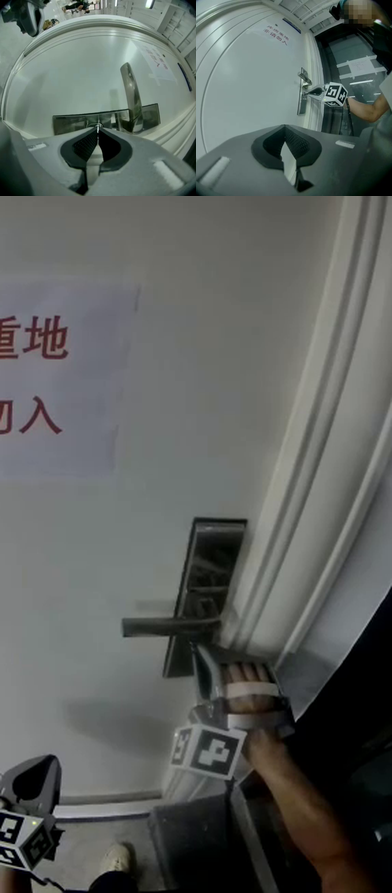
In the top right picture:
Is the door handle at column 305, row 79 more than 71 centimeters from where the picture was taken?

no

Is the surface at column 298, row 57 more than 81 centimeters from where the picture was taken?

no

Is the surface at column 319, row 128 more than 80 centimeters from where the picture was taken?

no

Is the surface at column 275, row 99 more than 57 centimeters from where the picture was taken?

no

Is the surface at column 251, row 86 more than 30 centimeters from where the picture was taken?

no

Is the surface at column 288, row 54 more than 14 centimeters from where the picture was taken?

yes

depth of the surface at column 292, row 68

33.3 centimeters

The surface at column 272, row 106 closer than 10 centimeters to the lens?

no

